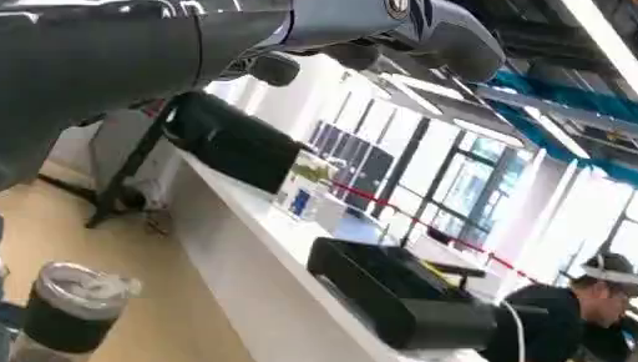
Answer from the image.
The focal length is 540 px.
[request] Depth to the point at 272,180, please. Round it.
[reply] 40 in
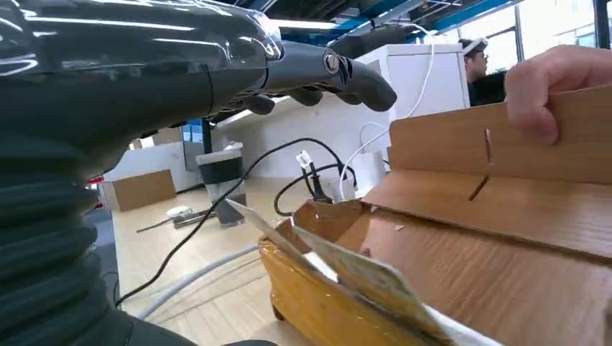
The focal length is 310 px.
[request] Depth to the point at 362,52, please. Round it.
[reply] 20 in
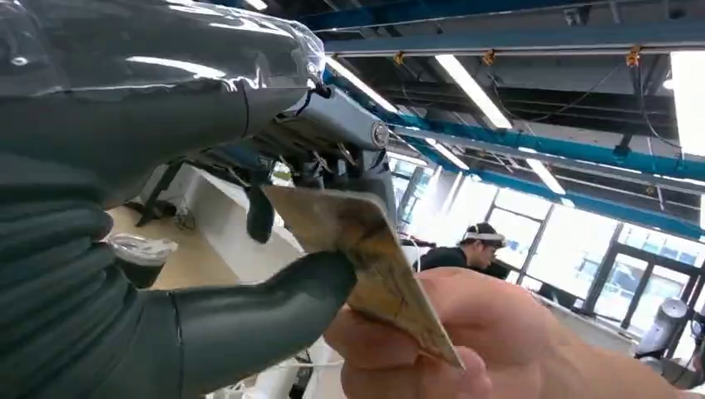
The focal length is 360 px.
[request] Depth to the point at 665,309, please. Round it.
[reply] 56 in
